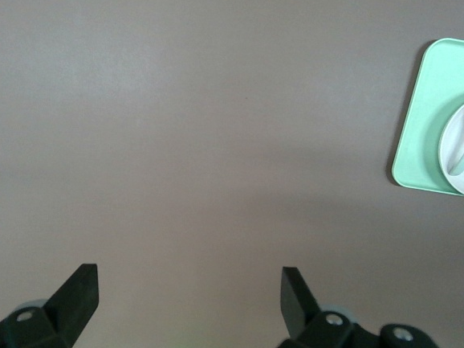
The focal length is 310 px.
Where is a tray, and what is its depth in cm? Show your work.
Pixel: (420, 131)
Edge pixels: (427, 190), (429, 46)
Apparent size = √((429 - 427)² + (190 - 46)²) = 144 px
Actual size ≈ 26.0 cm
Distance = focal length · actual size / apparent size = 310 · 26.0 / 144 = 56.0 cm
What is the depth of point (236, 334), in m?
0.643
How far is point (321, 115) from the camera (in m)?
0.564
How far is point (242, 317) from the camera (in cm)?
63.5
